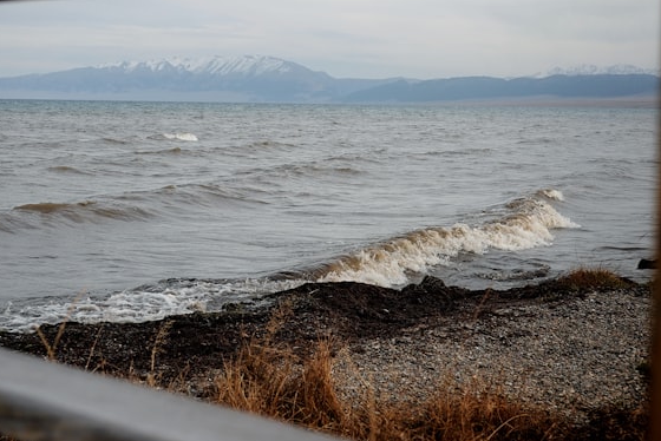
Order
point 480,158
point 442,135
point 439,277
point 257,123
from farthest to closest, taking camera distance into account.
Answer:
point 257,123
point 442,135
point 480,158
point 439,277

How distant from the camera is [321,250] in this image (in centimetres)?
1278

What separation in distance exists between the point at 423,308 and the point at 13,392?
7768 millimetres

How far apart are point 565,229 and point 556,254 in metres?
2.85

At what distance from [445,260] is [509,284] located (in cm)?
180

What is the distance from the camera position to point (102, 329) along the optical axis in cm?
740

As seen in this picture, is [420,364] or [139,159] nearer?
[420,364]

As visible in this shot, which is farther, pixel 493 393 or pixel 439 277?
pixel 439 277

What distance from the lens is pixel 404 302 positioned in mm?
9057

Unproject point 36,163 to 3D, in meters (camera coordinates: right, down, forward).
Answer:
(-8.71, -1.68, 24.31)

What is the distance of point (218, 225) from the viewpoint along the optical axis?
15170 mm

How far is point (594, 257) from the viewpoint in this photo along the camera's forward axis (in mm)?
12943

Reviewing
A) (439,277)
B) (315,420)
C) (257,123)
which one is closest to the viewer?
(315,420)

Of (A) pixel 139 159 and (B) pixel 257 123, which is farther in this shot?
(B) pixel 257 123

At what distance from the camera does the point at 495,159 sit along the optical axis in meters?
32.7

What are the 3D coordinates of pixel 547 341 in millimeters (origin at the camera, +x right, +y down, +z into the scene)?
(1825, 1021, 7390)

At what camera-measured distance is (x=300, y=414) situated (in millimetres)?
4664

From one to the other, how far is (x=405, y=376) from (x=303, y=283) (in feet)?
12.0

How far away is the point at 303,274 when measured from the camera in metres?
10.9

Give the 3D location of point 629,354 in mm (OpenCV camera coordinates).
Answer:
(2364, 1058, 6981)

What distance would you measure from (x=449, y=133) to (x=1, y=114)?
29289 millimetres

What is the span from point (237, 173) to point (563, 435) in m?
19.4

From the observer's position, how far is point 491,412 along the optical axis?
4.57 metres
